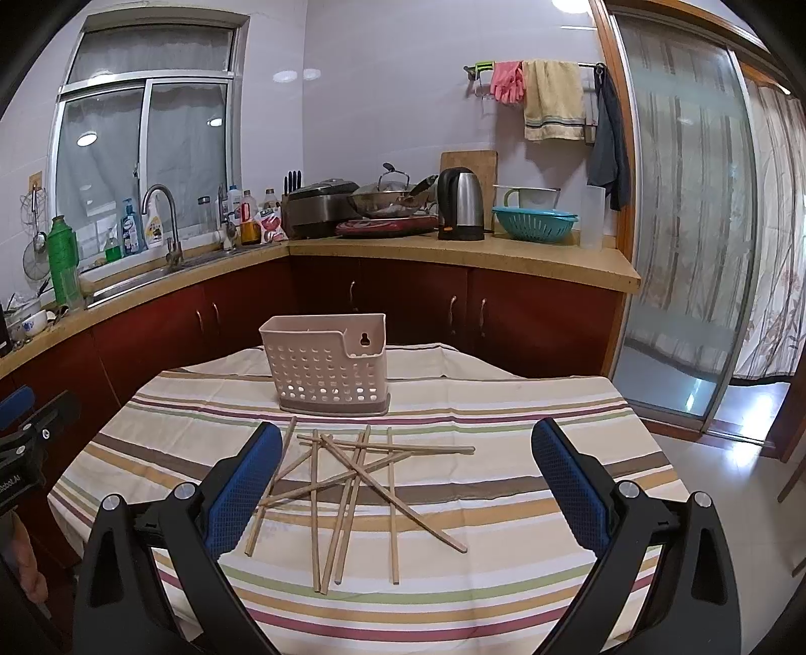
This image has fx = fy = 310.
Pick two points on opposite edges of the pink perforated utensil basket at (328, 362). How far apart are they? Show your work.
Actual span ≈ 15.4 cm
Edges: (323, 315), (325, 414)
Span in the image = sqrt((325 - 323)^2 + (414 - 315)^2) = 99 px
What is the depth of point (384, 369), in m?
0.449
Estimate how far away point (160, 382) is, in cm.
54.4
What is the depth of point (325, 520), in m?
0.294
